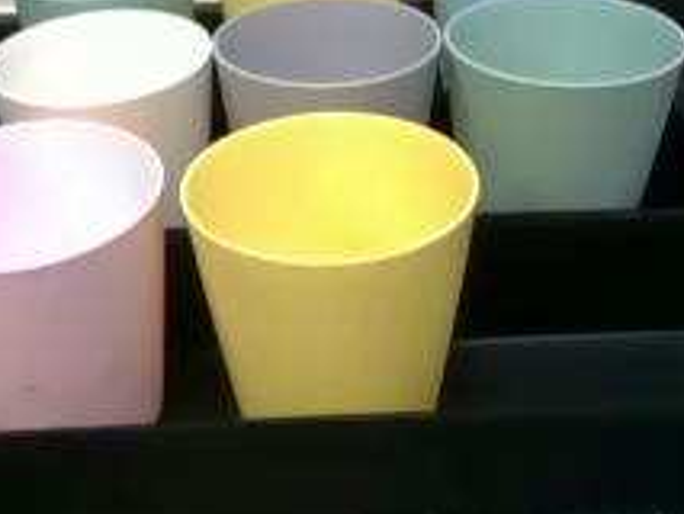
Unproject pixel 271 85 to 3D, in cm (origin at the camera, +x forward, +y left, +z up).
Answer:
(33.3, 2.3, 5.5)

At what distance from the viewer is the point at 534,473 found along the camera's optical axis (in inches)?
11.07

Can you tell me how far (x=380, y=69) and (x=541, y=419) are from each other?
16.0 cm

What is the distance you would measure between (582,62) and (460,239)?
155mm

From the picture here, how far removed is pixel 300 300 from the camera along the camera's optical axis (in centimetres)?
24.5

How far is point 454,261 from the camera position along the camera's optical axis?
258mm

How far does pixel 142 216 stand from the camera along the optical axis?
26.3 centimetres

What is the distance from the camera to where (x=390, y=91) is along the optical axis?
1.101ft

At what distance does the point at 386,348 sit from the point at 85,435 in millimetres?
80

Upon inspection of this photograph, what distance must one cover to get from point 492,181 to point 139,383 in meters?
0.144

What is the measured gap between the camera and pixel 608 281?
1.118ft

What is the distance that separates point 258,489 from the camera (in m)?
0.280

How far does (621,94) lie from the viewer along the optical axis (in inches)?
12.92

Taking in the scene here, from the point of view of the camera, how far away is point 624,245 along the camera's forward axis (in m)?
0.334

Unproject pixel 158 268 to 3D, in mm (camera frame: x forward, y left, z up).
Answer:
(282, 50, -3)

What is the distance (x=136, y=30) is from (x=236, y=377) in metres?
0.149

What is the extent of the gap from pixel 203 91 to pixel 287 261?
0.126m

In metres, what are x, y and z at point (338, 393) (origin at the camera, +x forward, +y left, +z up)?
(0.268, 0.001, -0.035)
